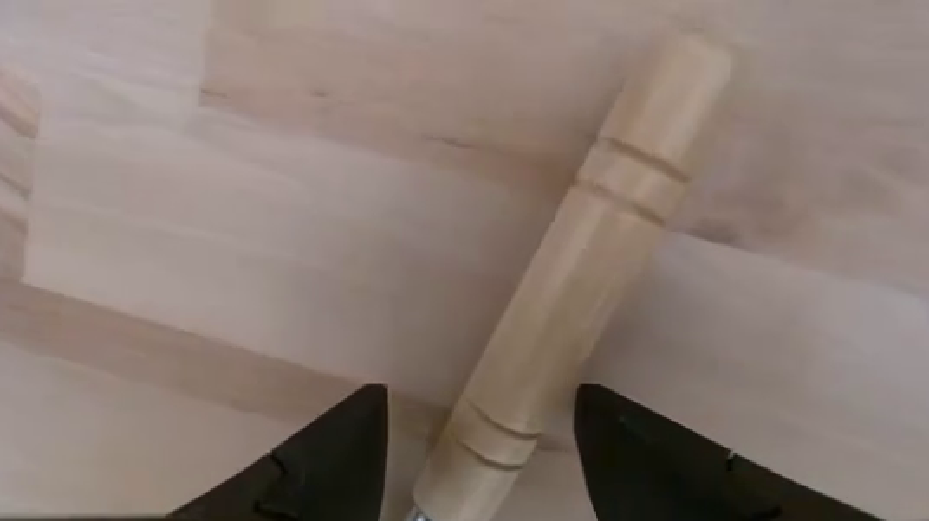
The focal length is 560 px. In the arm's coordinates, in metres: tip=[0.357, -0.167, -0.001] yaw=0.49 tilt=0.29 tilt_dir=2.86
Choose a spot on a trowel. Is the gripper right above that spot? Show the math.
Trowel: at (569, 302)
Where the gripper would land: (486, 414)
Error right in the image ≈ 0.014 m
Error up in the image ≈ 0.023 m
Image right, in the arm's axes = (cos(yaw), sin(yaw)) = (cos(0.49), sin(0.49)) = (0.882, 0.471)
Image up, in the arm's axes = (-sin(yaw), cos(yaw)) = (-0.471, 0.882)
Move = error right · image right + error up · image up = 0.014 · (0.882, 0.471) + 0.023 · (-0.471, 0.882) = (0.002, 0.027) m
Goal = tip + move = (0.357, -0.167) + (0.002, 0.027) = (0.359, -0.140) m
Distance to move = √(0.002² + 0.027²) = 0.027 m
Lined up (within 0.02 m)? 0.027 ≥ 0.02, so no
